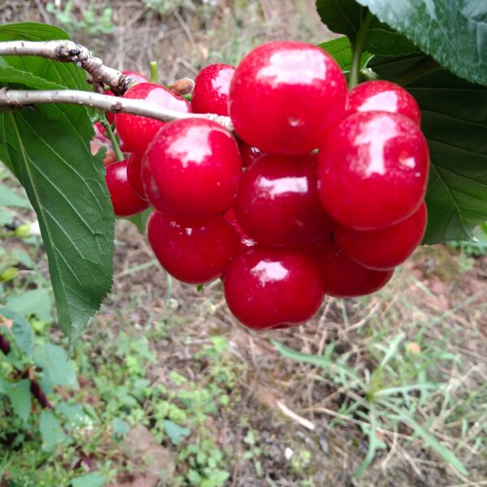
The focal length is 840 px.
To fit around the cluster of cherries at x=277, y=183, the fingers should spread 0.067 m.
To fit around the red cherry at x=373, y=170, the fingers should spread 0.025 m.
Measured in 3D, the distance from the green leaf at x=449, y=148 to the cluster of cherries at x=277, y=183 is 0.067 m.
Looking at the green leaf at x=449, y=148 and the cluster of cherries at x=277, y=183, what sits nearer the lens is the cluster of cherries.
